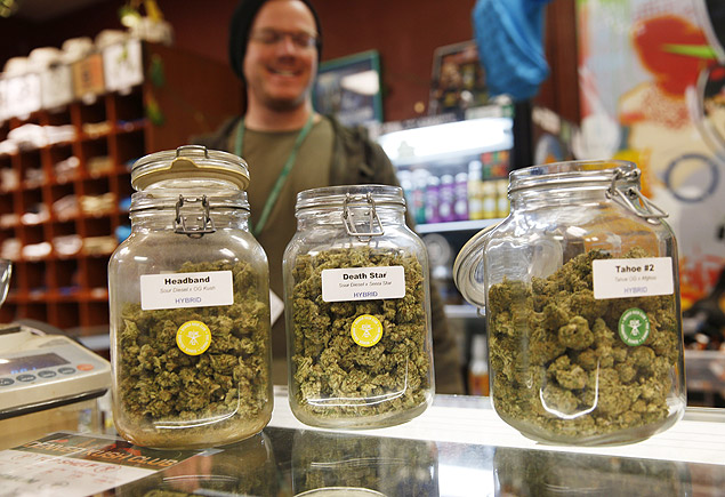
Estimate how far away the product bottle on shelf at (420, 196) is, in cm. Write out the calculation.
Edge pixels: (420, 168), (418, 224)
True size ≈ 30.0 cm
Size in pixels = √((420 - 418)² + (224 - 168)²) = 56 px
Focal length ≈ 560 px
Depth = focal length · true size / size in pixels = 560 · 30.0 / 56 = 300.0 cm
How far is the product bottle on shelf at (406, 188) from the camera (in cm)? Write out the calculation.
Edge pixels: (398, 170), (411, 210)
True size ≈ 22.9 cm
Size in pixels = √((411 - 398)² + (210 - 170)²) = 42 px
Depth = focal length · true size / size in pixels = 560 · 22.9 / 42 = 305.3 cm
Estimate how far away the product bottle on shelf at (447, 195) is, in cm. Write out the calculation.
Edge pixels: (447, 174), (446, 222)
True size ≈ 24.6 cm
Size in pixels = √((447 - 446)² + (222 - 174)²) = 48 px
Depth = focal length · true size / size in pixels = 560 · 24.6 / 48 = 287.0 cm
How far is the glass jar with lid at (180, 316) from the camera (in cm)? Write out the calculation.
Edge pixels: (184, 145), (193, 449)
True size ≈ 36.7 cm
Size in pixels = √((193 - 184)² + (449 - 145)²) = 304 px
Depth = focal length · true size / size in pixels = 560 · 36.7 / 304 = 67.6 cm
